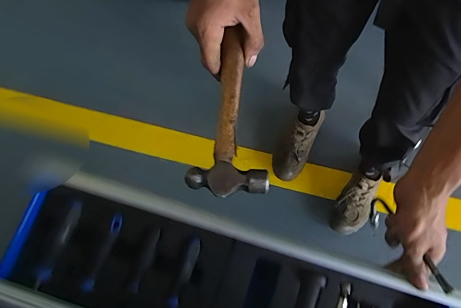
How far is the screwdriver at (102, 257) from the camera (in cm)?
49.8
